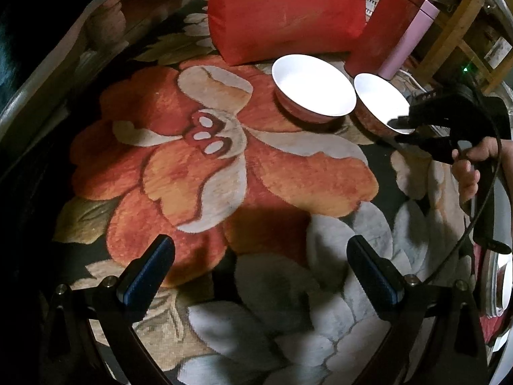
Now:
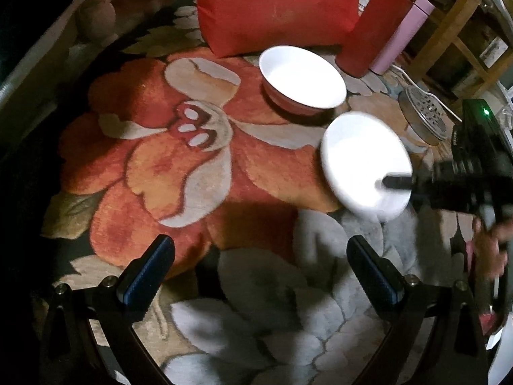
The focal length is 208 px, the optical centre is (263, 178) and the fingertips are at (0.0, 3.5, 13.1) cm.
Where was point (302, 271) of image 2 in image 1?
[314, 274]
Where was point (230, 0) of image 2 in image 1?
[240, 8]
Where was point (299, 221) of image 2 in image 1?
[312, 226]
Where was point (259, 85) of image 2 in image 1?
[271, 93]
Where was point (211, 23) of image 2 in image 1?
[221, 31]
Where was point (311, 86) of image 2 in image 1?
[322, 94]
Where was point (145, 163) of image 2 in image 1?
[161, 170]
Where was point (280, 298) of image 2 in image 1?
[292, 300]
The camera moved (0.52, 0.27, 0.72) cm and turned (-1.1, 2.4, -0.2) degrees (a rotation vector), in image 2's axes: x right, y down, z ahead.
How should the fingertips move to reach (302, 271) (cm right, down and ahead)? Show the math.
Match in image 1: (314, 274)
Lens distortion: too large to triangulate
Estimated depth ≈ 18.3 cm
Right of the camera ≈ 3.7 cm
Down from the camera ≈ 8.9 cm
Offset = (right, down, depth) - fingertips = (3.7, 8.9, 18.3) - (0.0, 3.5, 13.1) = (3.7, 5.4, 5.2) cm
If I closed now, would that point be between the fingertips? no
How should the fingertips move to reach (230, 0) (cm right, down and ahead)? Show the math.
Match in image 1: (240, 8)
Lens distortion: too large to triangulate
Estimated depth ≈ 18.3 cm
Right of the camera ≈ -4.0 cm
Down from the camera ≈ -21.8 cm
Offset = (right, down, depth) - fingertips = (-4.0, -21.8, 18.3) - (0.0, 3.5, 13.1) = (-4.0, -25.3, 5.2) cm
If I closed now, would that point be between the fingertips? no
